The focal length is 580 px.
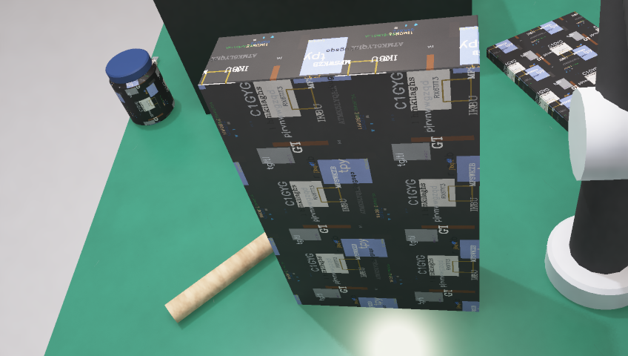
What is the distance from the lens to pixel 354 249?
526 mm

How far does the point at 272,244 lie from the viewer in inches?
21.33

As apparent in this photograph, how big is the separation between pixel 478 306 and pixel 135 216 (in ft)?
1.487

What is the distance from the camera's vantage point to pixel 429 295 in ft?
1.860

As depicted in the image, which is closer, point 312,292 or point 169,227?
point 312,292

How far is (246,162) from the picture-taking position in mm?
457

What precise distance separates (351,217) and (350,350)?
0.165 metres

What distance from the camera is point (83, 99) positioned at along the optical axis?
2.391 metres

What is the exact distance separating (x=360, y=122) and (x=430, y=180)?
78 mm

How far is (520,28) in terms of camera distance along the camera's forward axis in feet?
2.816

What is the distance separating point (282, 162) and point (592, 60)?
0.518 meters

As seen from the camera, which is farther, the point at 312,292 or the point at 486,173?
the point at 486,173

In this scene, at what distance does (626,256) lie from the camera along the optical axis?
1.706 feet

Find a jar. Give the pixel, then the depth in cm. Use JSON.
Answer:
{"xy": [140, 87], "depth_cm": 83.4}

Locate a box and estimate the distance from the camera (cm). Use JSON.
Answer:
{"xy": [360, 156], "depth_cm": 43.1}

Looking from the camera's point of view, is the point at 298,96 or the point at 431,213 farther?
the point at 431,213

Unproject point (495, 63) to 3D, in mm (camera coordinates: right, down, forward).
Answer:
(257, -162, 813)

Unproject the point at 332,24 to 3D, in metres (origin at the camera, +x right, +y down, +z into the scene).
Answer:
(0.024, -0.204, 0.766)

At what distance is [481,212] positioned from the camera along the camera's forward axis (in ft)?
2.149
